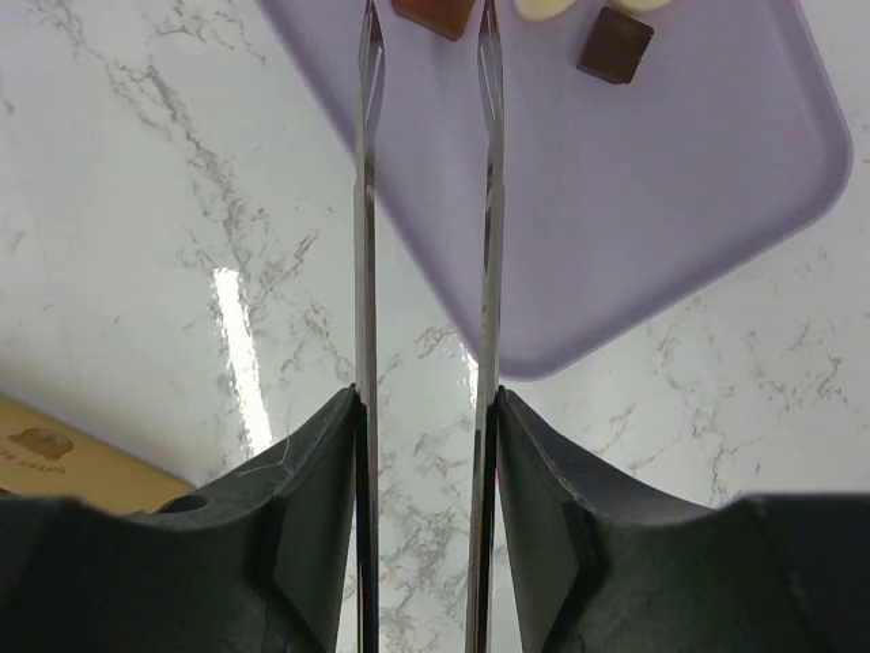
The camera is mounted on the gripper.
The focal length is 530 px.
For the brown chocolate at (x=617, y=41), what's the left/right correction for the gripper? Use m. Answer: right: 0.090 m
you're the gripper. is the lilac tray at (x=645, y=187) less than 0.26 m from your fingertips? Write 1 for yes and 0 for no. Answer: 1
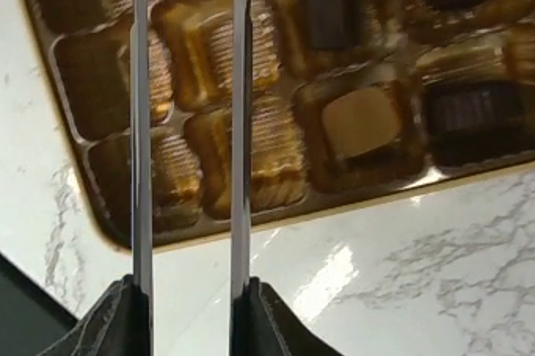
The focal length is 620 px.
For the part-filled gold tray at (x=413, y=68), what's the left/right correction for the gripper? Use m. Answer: right: 0.085 m
